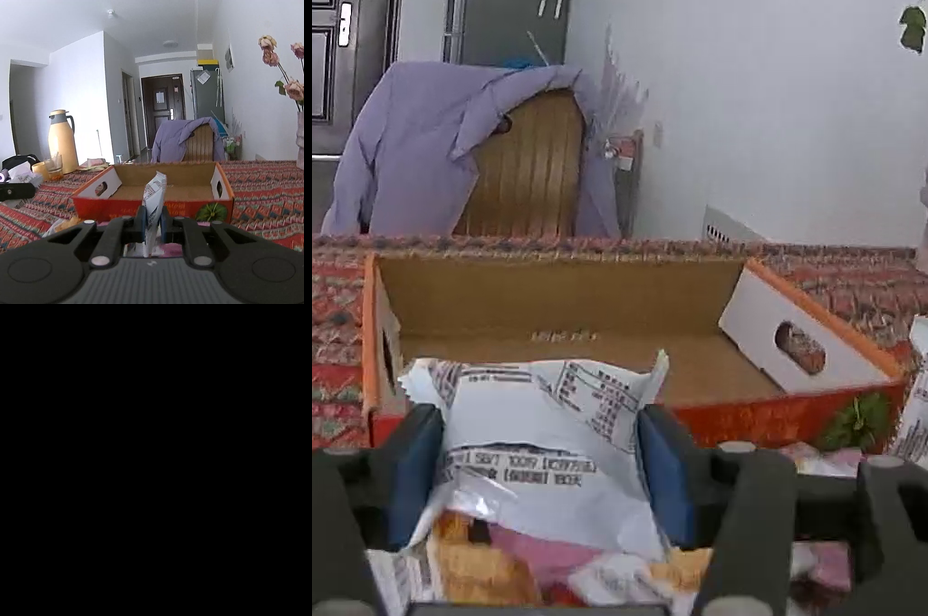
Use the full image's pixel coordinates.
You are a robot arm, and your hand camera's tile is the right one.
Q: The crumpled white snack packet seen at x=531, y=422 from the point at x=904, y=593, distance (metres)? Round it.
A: Roughly 0.08 metres.
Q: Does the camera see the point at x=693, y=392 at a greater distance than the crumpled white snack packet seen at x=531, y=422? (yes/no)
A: Yes.
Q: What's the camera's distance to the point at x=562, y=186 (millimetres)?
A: Roughly 1357 millimetres.
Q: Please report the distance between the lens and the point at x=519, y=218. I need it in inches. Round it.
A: Roughly 53 inches.
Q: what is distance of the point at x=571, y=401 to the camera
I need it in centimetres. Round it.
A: Roughly 14 centimetres.
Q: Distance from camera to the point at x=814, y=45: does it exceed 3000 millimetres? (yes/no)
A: No.
